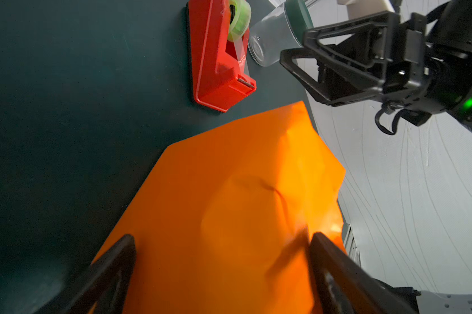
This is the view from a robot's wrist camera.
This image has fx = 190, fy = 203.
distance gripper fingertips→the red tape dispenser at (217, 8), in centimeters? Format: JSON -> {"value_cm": 24.3}
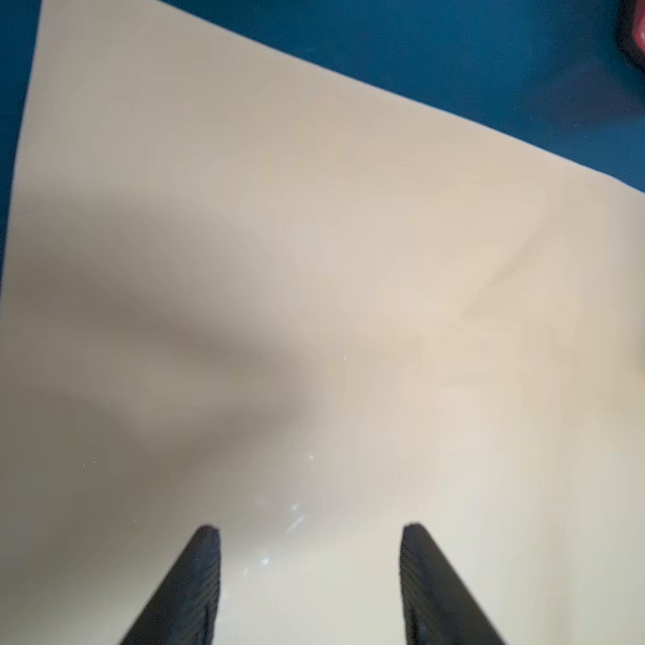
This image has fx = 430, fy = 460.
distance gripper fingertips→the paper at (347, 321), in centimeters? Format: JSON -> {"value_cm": 6.6}
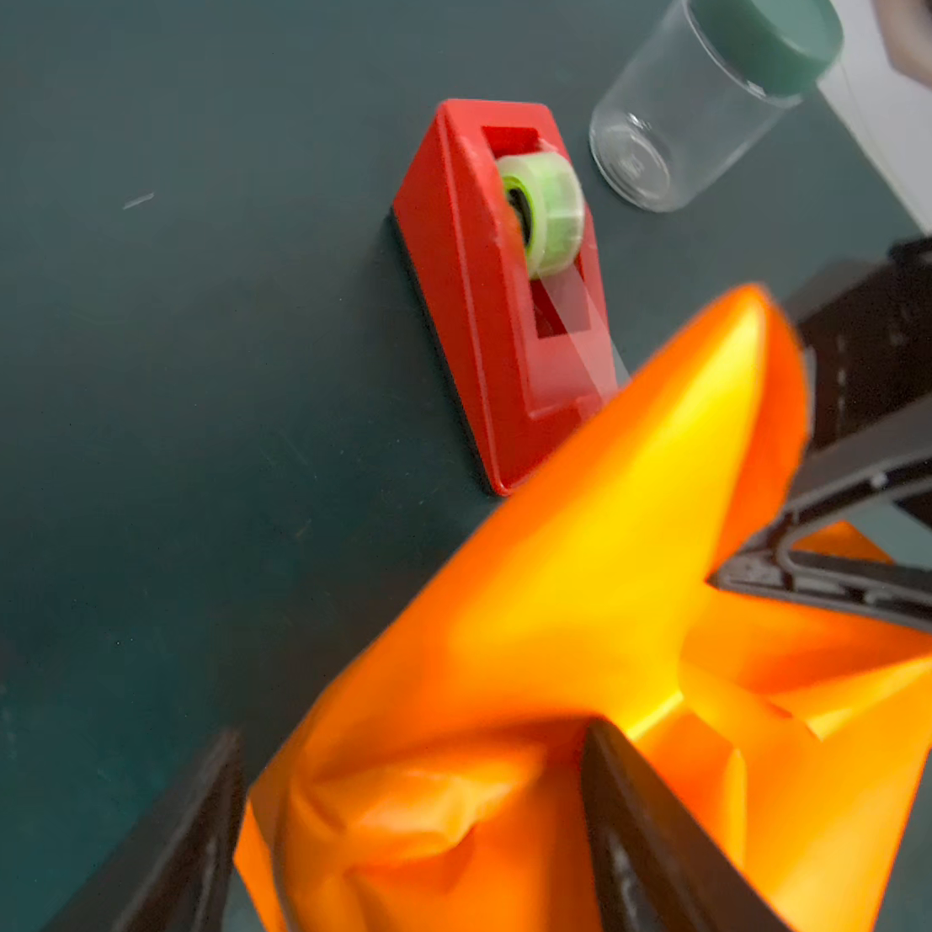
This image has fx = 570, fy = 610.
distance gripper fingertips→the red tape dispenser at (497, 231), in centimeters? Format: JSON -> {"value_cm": 18.5}
